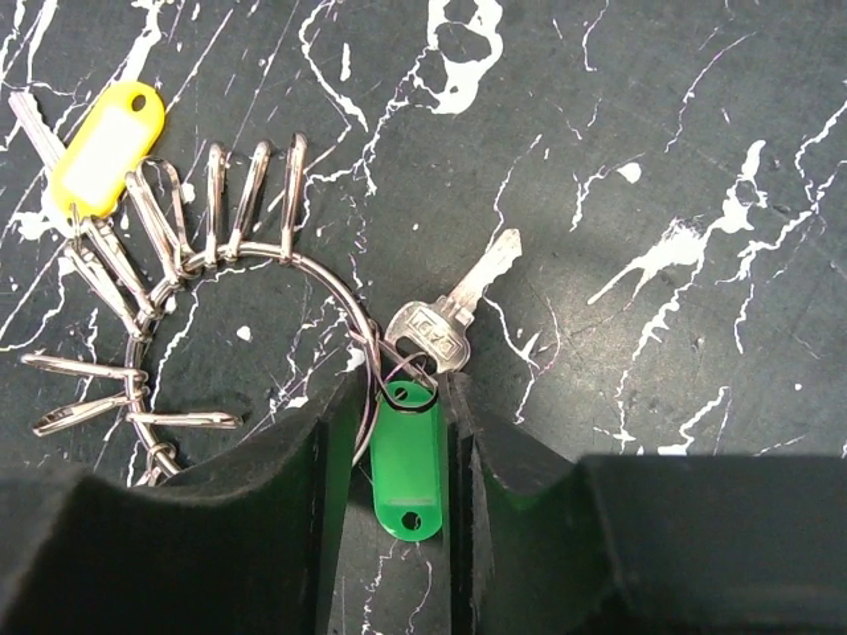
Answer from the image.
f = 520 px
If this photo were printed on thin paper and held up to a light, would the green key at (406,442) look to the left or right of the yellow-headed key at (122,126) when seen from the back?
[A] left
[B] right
A
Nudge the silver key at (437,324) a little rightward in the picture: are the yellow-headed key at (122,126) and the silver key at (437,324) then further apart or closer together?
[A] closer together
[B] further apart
B
